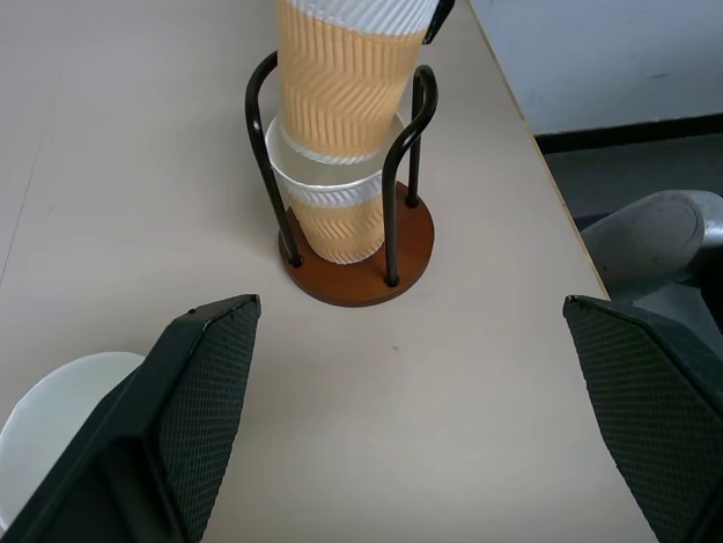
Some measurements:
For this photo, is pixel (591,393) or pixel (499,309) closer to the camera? Pixel (591,393)
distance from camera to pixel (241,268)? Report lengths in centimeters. 31.3 cm
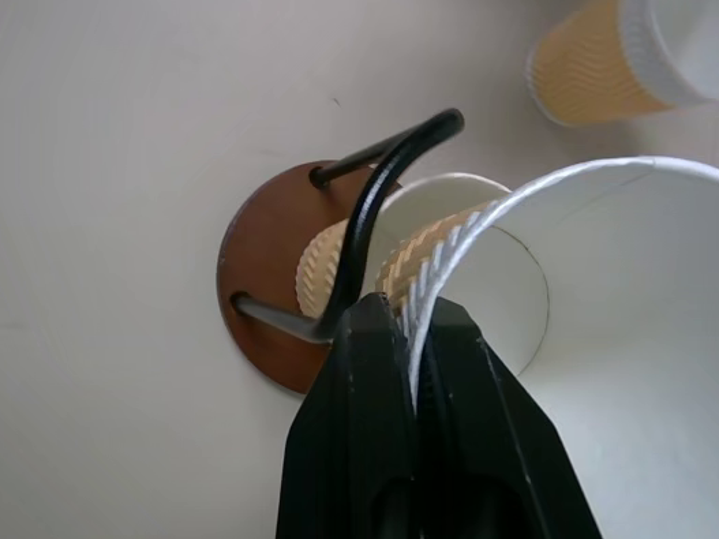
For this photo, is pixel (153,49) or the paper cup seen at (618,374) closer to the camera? The paper cup seen at (618,374)
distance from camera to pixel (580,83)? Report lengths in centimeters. 26.7 cm
